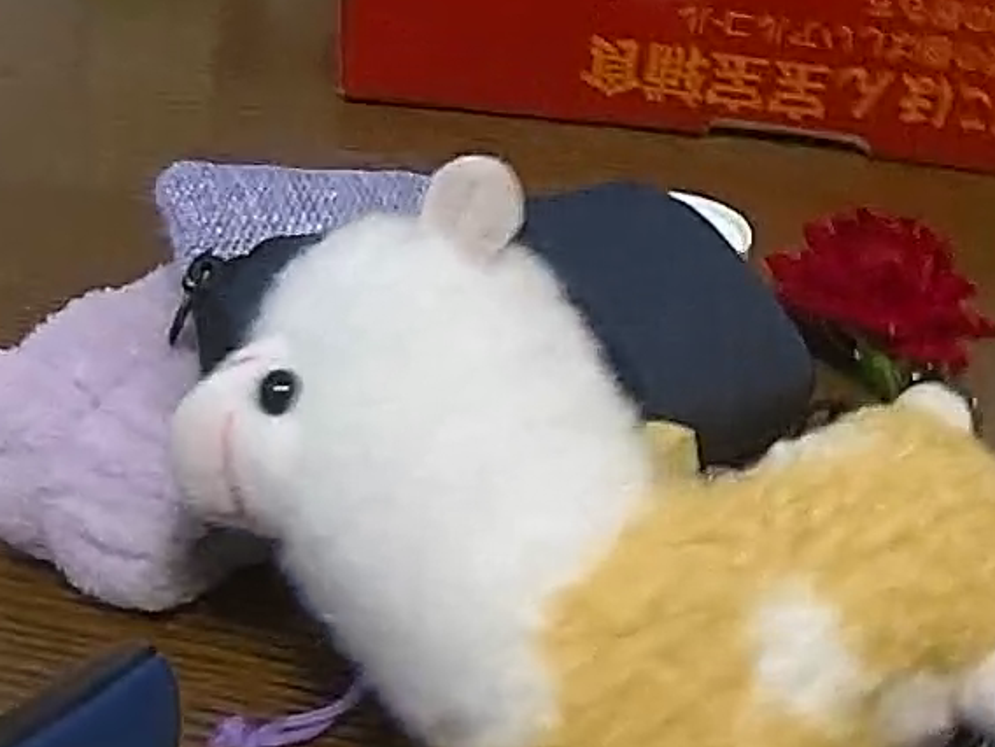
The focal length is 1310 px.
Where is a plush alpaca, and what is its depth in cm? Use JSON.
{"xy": [605, 551], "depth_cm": 16.8}
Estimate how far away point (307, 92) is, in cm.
46.0
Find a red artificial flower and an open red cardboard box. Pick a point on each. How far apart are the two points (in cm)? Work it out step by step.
Red artificial flower: at (887, 284), depth ~ 32.1 cm
Open red cardboard box: at (778, 39), depth ~ 43.5 cm
Gap across the image ~ 8.8 cm
Depth gap = 43.5 - 32.1 = 11.4 cm
Distance = sqrt(gap across the image**2 + depth gap**2) = sqrt(8.8**2 + 11.4**2) = 14.4 cm
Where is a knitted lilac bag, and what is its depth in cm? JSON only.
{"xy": [272, 197], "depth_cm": 26.1}
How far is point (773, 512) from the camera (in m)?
0.18
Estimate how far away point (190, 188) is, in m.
0.25
